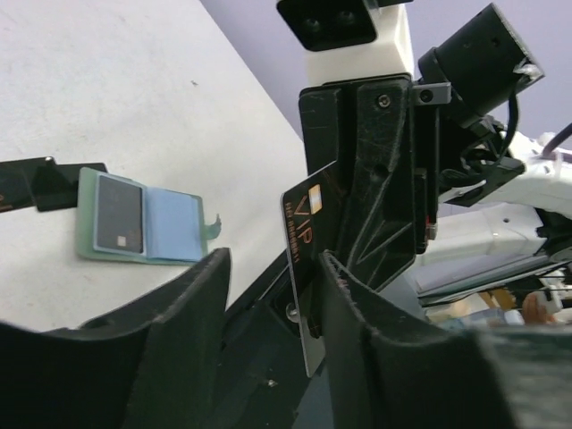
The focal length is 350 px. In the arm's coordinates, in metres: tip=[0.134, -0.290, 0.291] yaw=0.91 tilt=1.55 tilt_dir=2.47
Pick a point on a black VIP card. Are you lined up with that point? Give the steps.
Black VIP card: pixel (120, 198)
Spot straight below the gripper: (272, 258)
Gap right in the image ≈ -0.028 m
Gap up in the image ≈ 0.181 m
Image right, in the arm's axes = (cos(yaw), sin(yaw)) = (cos(0.91), sin(0.91)) = (0.614, 0.790)
Image up, in the arm's axes = (-sin(yaw), cos(yaw)) = (-0.790, 0.614)
Move = gap right × image right + gap up × image up = -0.028 × (0.614, 0.790) + 0.181 × (-0.790, 0.614) = (-0.160, 0.089) m
Goal = tip + move = (0.134, -0.290) + (-0.160, 0.089) = (-0.026, -0.201) m
Distance to move = √((-0.160)² + 0.089²) = 0.183 m
Lined up (within 0.02 m)? 0.183 ≥ 0.02, so no
